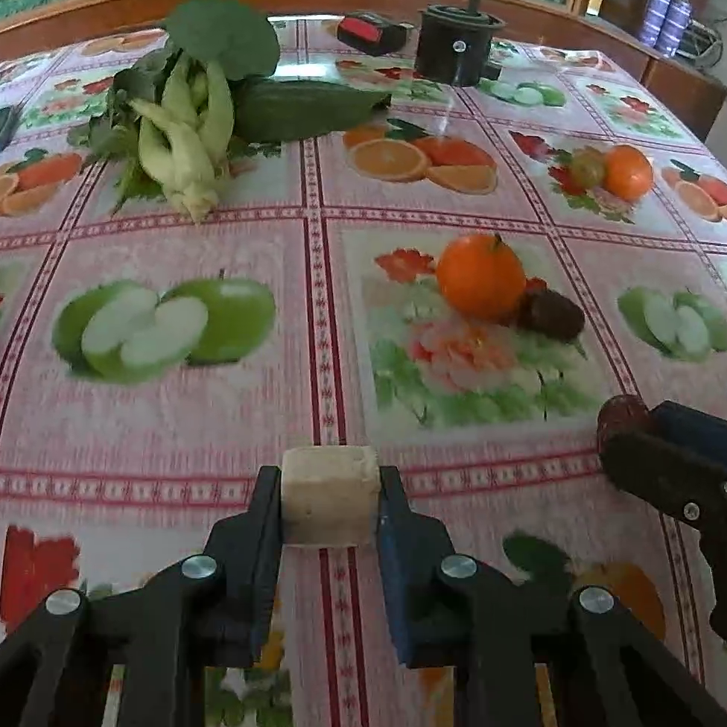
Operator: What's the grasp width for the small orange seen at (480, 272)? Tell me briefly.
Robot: Just about 0.034 m.
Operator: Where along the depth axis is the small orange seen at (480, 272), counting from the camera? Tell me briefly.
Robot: Somewhere near 0.154 m.
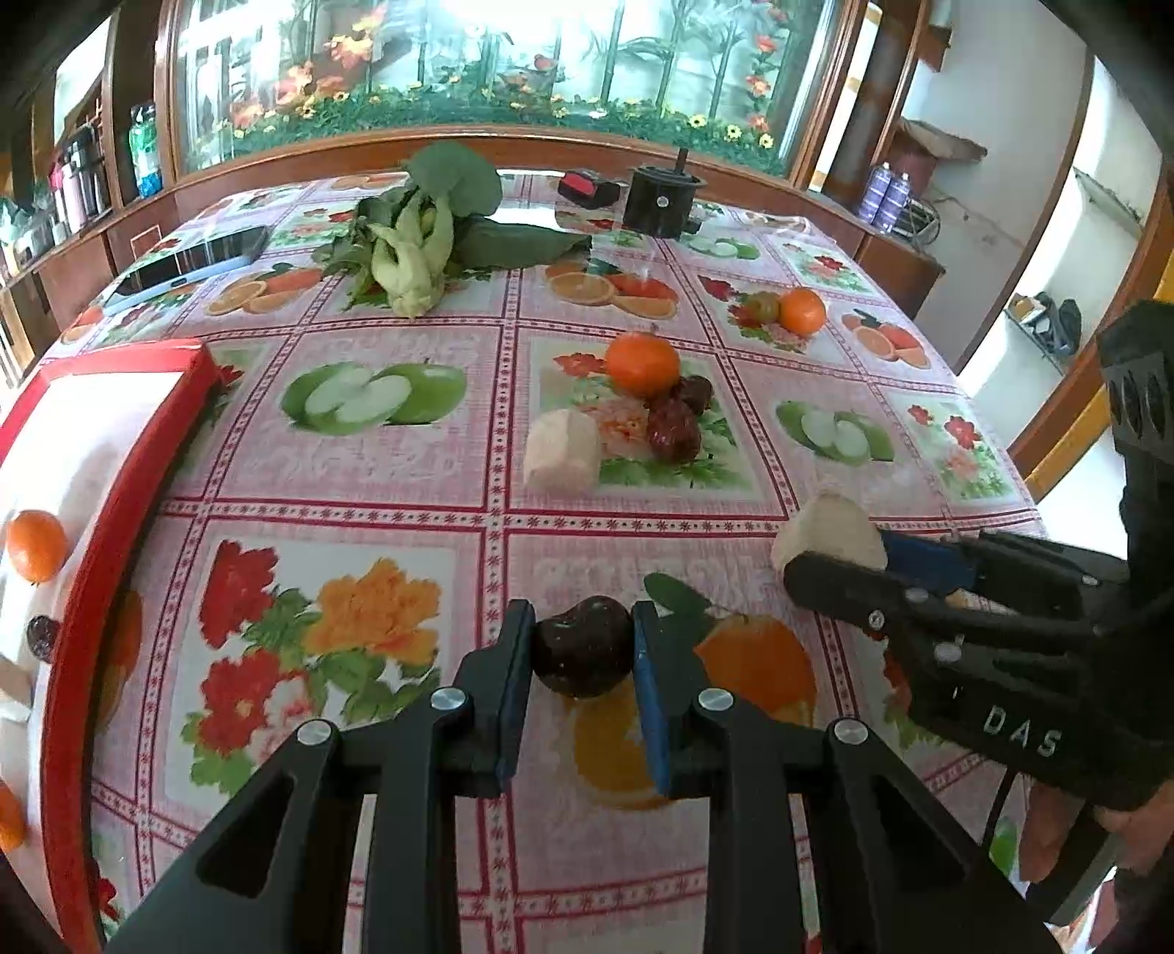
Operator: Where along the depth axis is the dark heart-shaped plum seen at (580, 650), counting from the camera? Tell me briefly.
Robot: Somewhere near 0.106 m.
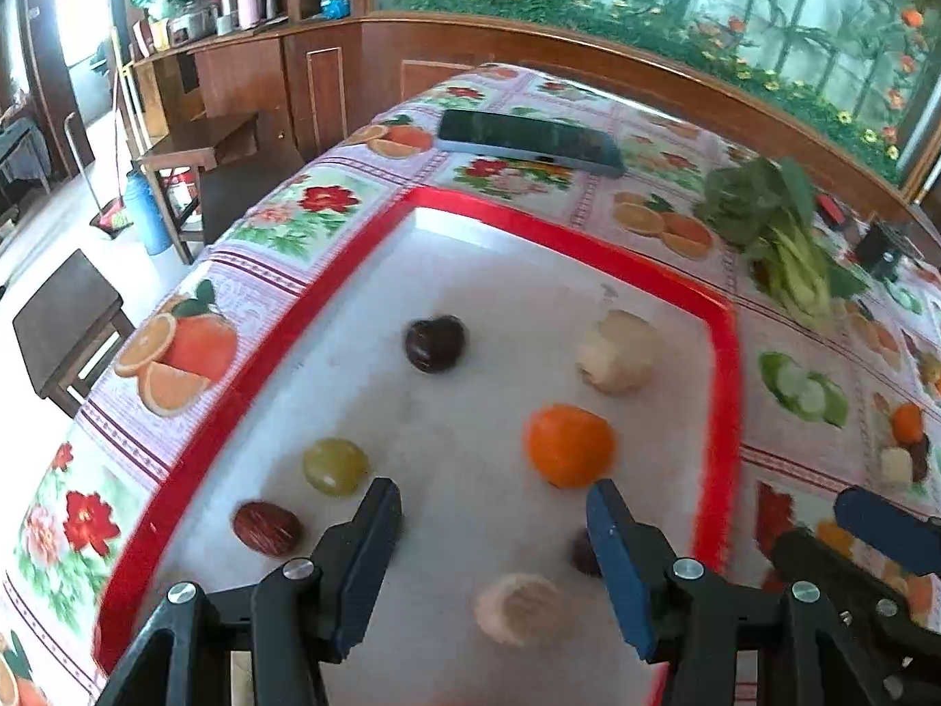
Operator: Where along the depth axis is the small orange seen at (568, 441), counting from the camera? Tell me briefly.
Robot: Somewhere near 0.153 m.
